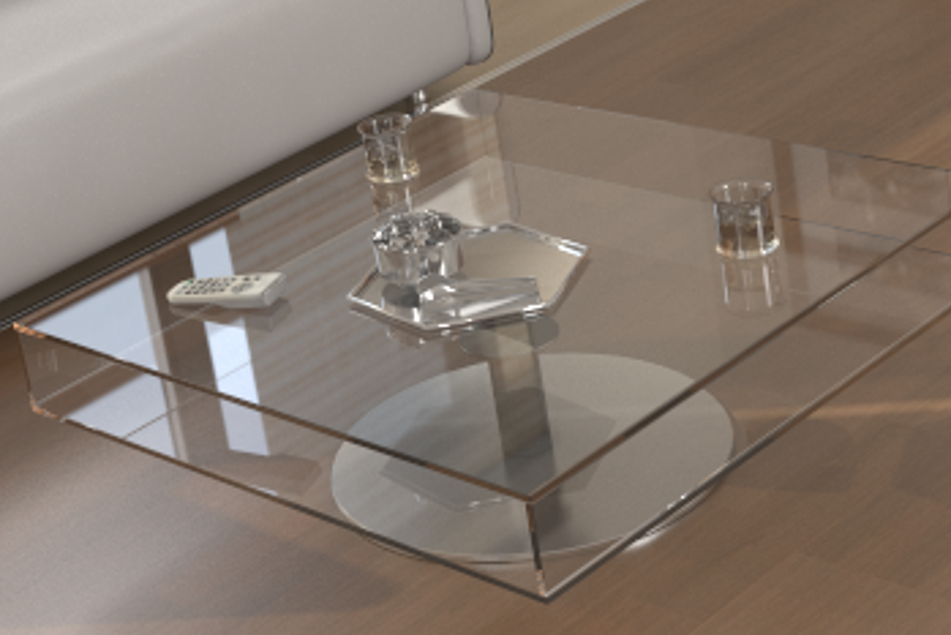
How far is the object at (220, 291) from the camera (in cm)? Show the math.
Opposite edges: (168, 295), (284, 288)
Actual size ≈ 14.9 cm
Apparent size = √((284 - 168)² + (295 - 288)²) = 116 px
Focal length ≈ 2420 px
Distance from the camera = focal length × actual size / apparent size = 2420 × 14.9 / 116 = 310.8 cm
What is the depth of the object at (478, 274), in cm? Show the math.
Opposite edges: (347, 301), (586, 253)
Actual size ≈ 30.6 cm
Apparent size = √((586 - 347)² + (301 - 253)²) = 244 px
Distance from the camera = focal length × actual size / apparent size = 2420 × 30.6 / 244 = 303.5 cm
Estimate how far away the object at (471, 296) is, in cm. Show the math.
Opposite edges: (414, 305), (538, 286)
Actual size ≈ 15.4 cm
Apparent size = √((538 - 414)² + (305 - 286)²) = 125 px
Distance from the camera = focal length × actual size / apparent size = 2420 × 15.4 / 125 = 298.1 cm
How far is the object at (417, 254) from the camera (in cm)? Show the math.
Opposite edges: (372, 246), (460, 246)
Actual size ≈ 11.1 cm
Apparent size = 460 - 372 = 88 px
Distance from the camera = focal length × actual size / apparent size = 2420 × 11.1 / 88 = 305.2 cm
